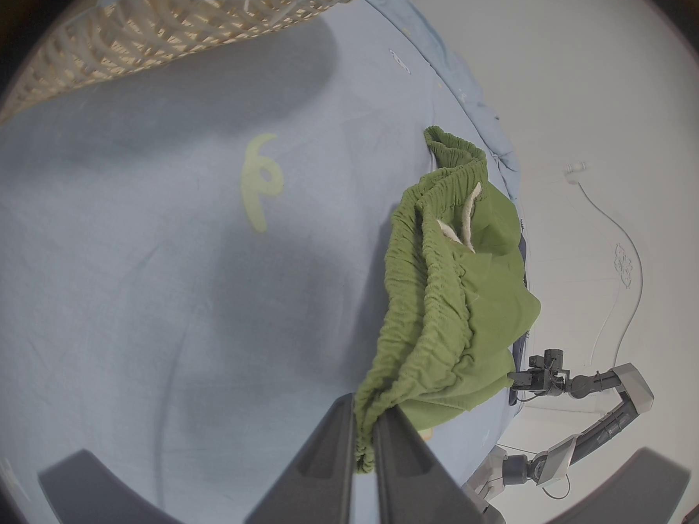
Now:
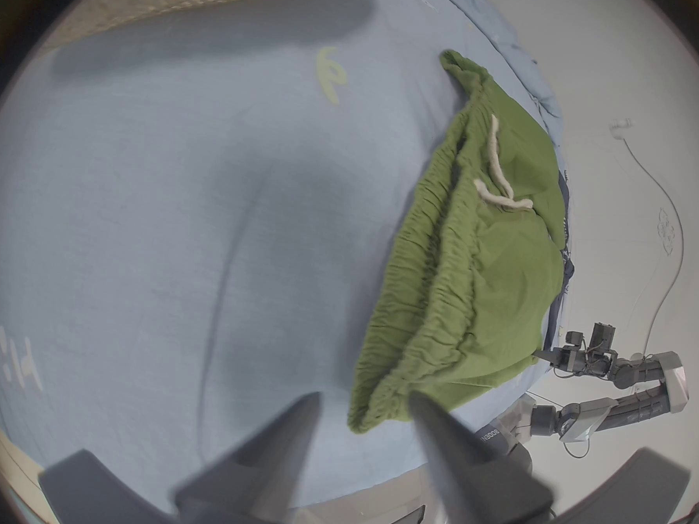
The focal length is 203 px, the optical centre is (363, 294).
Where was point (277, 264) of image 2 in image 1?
[209, 442]
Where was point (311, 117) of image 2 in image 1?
[232, 253]
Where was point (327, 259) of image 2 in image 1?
[261, 428]
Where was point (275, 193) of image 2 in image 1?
[193, 368]
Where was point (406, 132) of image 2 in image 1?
[356, 245]
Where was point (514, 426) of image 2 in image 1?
[486, 481]
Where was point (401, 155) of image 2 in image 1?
[348, 279]
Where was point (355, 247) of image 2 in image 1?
[293, 407]
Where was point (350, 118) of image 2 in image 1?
[285, 243]
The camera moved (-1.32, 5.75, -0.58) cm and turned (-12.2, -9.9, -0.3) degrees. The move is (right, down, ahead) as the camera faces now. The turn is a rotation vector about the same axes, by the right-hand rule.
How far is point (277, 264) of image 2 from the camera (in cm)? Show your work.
Same point in image 1: (209, 442)
Lens distortion: too large to triangulate
Depth ~ 8.3 cm
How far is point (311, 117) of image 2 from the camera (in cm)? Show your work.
Same point in image 1: (232, 253)
Lens distortion: too large to triangulate
Depth ~ 8.1 cm
